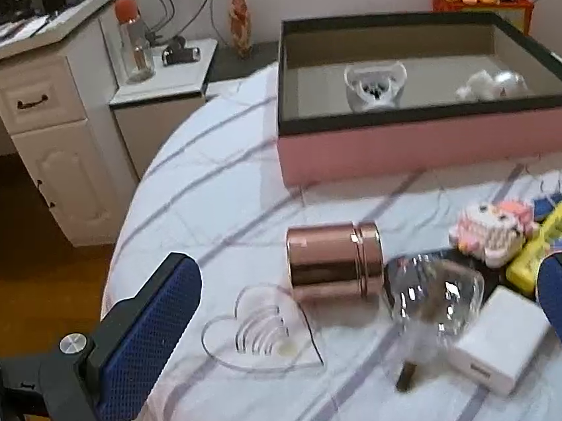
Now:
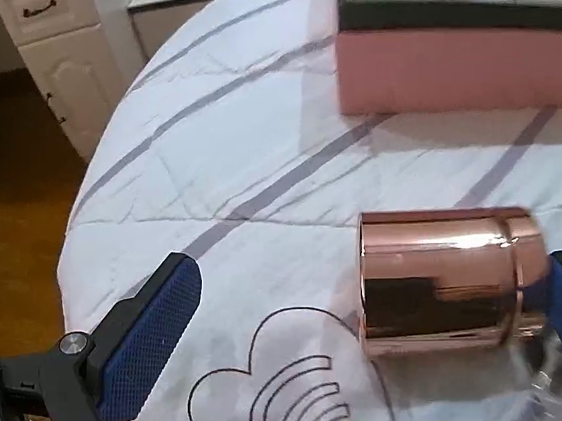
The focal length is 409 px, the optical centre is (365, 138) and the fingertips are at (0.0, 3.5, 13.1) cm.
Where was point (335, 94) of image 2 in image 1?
[280, 174]
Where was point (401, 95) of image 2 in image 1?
[321, 171]
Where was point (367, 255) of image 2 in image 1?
[290, 249]
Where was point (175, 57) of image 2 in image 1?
[175, 154]
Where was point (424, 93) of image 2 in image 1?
[336, 169]
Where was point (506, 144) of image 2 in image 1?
[385, 195]
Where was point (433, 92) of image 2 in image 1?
[340, 168]
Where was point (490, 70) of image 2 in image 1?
[374, 151]
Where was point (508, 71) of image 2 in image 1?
[386, 151]
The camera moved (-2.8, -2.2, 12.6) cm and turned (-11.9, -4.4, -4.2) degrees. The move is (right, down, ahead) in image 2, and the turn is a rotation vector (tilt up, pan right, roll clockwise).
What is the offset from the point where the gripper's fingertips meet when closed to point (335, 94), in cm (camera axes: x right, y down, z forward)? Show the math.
Same point in image 1: (280, 174)
Lens distortion: too large to triangulate
Estimated depth ~ 20.6 cm
Right of the camera = (x - centre x) * depth / focal length = (335 - 365) * 20.6 / 409 = -1.5 cm
Down from the camera = (y - centre y) * depth / focal length = (94 - 138) * 20.6 / 409 = -2.2 cm
Offset = (right, down, depth) - fingertips = (-1.5, -2.2, 20.6) - (0.0, 3.5, 13.1) = (-1.5, -5.7, 7.5) cm
Between the fingers? no
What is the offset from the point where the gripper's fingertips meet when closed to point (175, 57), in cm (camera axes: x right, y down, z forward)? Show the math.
Same point in image 1: (175, 154)
Lens distortion: too large to triangulate
Estimated depth ~ 23.6 cm
Right of the camera ~ -12.1 cm
Down from the camera ~ -5.2 cm
Offset = (right, down, depth) - fingertips = (-12.1, -5.2, 23.6) - (0.0, 3.5, 13.1) = (-12.1, -8.7, 10.5) cm
Between the fingers? no
